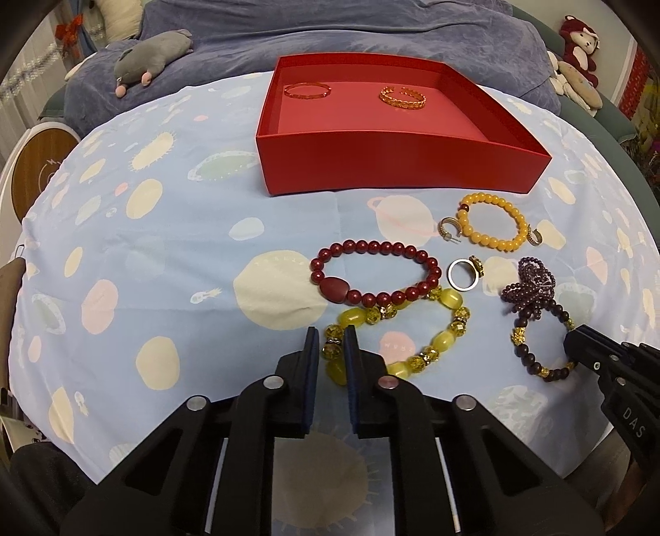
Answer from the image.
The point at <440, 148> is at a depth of 144 millimeters.
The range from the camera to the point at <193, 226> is 162 millimeters.
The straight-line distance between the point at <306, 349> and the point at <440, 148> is 146 millimeters.
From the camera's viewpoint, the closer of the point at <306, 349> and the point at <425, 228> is the point at <306, 349>.
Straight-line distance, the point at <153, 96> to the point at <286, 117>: 844 millimeters.
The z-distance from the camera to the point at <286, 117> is 232 millimeters.
